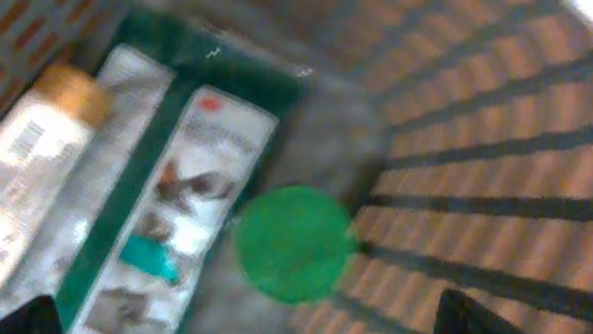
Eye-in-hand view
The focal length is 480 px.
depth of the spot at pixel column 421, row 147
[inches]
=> 12.6 in, roughly.
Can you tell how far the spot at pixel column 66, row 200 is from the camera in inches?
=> Close to 12.0 in.
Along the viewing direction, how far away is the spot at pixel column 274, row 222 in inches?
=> 10.7 in or so.
